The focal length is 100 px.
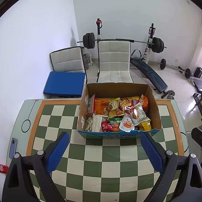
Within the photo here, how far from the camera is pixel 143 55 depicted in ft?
5.80

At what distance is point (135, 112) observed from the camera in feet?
1.29

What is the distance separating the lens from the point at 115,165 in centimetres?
32.8

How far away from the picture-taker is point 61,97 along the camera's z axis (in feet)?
3.16

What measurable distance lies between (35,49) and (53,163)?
3.221 feet

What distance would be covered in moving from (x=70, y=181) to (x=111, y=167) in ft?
0.63

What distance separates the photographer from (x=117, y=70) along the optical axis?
115.1 cm

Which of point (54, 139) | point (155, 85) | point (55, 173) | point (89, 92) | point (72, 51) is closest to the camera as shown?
point (55, 173)

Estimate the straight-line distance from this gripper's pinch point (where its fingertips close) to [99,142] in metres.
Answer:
0.31

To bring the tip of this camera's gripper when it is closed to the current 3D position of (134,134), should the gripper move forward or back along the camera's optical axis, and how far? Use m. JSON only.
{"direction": "forward", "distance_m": 0.200}

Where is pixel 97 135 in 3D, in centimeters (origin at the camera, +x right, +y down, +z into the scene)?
(-1.5, 12.9, 34.4)

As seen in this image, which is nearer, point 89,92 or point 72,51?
point 89,92

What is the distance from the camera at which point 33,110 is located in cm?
54.1

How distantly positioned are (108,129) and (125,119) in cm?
8.9

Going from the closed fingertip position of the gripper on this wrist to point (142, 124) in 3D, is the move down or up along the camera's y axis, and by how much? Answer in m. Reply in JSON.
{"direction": "down", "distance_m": 0.058}

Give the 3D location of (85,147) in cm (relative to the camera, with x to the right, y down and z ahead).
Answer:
(-7.0, 20.7, 38.8)

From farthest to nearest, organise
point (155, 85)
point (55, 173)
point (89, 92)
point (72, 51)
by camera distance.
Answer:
point (155, 85)
point (72, 51)
point (89, 92)
point (55, 173)

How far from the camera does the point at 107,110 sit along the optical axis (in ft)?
1.59

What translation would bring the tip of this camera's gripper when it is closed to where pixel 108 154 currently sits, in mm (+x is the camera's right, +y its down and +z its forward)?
(26, 185, 235)

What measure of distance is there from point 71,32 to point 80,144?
176.1cm

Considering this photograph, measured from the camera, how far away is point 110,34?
147.9 cm

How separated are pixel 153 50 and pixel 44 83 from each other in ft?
6.09

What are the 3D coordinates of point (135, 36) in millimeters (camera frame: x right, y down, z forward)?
(656, -1273, 1448)

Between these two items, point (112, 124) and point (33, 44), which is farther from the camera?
point (33, 44)

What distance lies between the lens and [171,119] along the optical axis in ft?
1.39

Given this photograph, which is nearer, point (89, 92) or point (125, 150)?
point (125, 150)

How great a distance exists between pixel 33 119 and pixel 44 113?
0.10m
